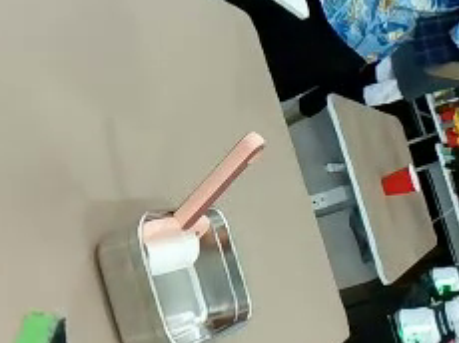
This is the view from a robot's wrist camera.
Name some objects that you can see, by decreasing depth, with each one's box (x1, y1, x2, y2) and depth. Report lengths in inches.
red cup: [381, 164, 419, 195], 97.3 in
small wooden table: [327, 96, 437, 283], 93.8 in
pink handled brush: [142, 132, 265, 273], 25.4 in

